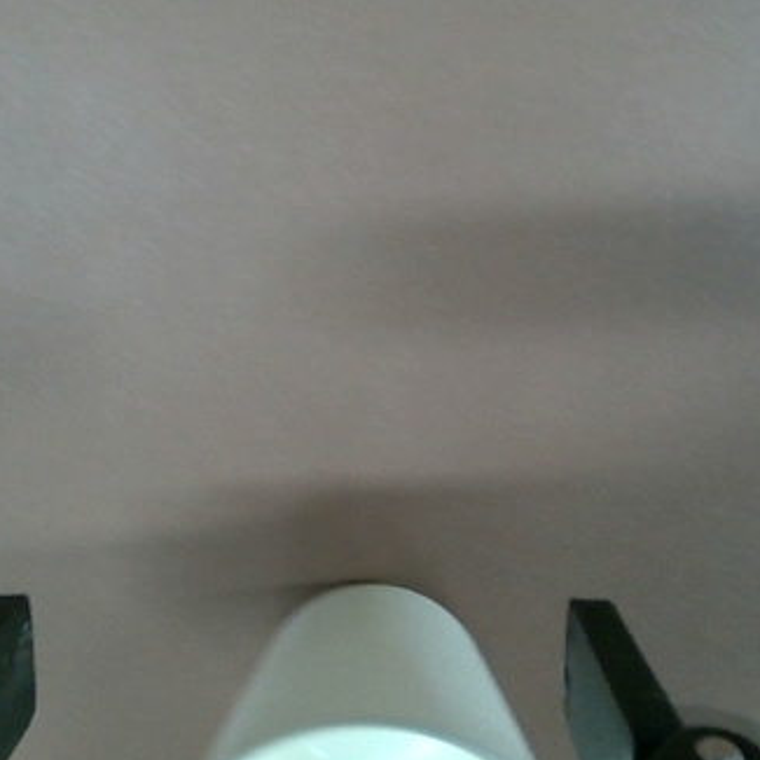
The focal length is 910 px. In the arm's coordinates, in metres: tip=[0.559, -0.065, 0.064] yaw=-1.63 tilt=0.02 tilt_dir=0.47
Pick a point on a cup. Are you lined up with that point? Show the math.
Cup: pixel (361, 730)
Going straight down, the gripper lands at: (318, 527)
Error right in the picture ≈ 0.011 m
Error up in the picture ≈ -0.009 m
Picture right, in the arm's axes = (cos(yaw), sin(yaw)) = (cos(-1.63), sin(-1.63)) = (-0.059, -0.998)
Picture up, in the arm's axes = (-sin(yaw), cos(yaw)) = (0.998, -0.059)
Move = error right × picture right + error up × picture up = 0.011 × (-0.059, -0.998) + (-0.009) × (0.998, -0.059) = (-0.010, -0.010) m
New position = tip + move = (0.559, -0.065) + (-0.010, -0.010) = (0.549, -0.075) m
Length of the move = √((-0.010)² + (-0.010)²) = 0.014 m
Lined up (within 0.02 m)? 0.014 < 0.02, so yes
